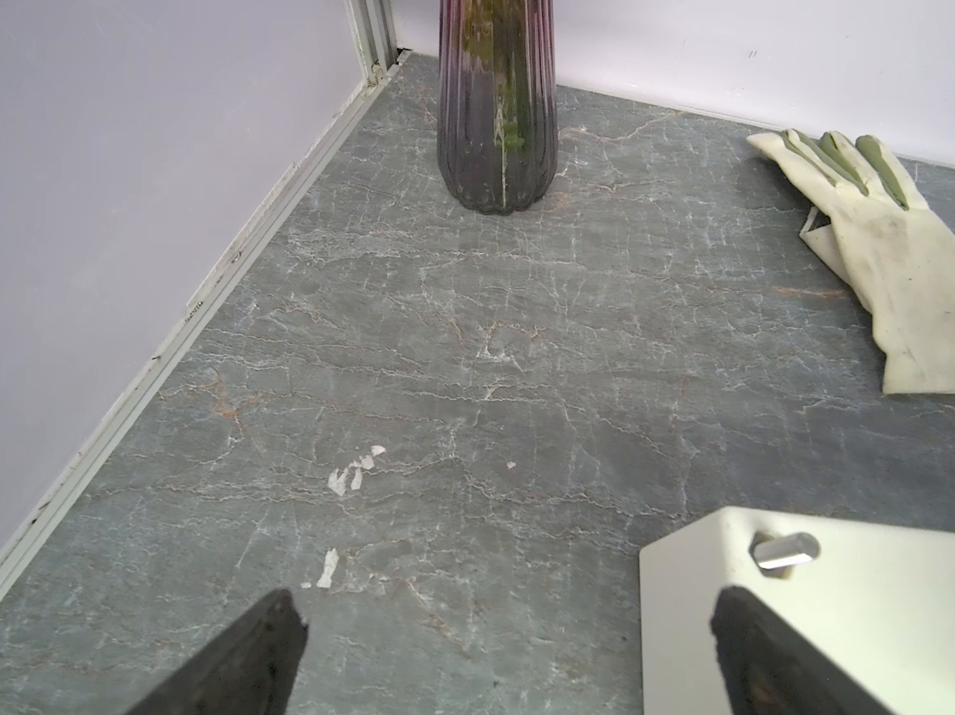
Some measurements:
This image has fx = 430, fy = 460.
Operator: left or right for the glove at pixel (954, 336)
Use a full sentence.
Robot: For alignment with the glove at pixel (954, 336), the direction of travel is right.
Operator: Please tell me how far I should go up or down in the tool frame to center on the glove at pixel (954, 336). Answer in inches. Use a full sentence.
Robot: In the gripper frame, the vertical correction needed to align with the glove at pixel (954, 336) is 1.1 inches down.
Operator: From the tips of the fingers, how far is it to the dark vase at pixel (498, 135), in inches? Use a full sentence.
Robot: The distance separating the dark vase at pixel (498, 135) from the fingertips is 12.7 inches.
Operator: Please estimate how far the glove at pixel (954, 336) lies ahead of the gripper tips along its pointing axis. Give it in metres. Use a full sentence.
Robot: Depth-wise, along the approach, the glove at pixel (954, 336) lies in front of the fingers by 0.221 metres.
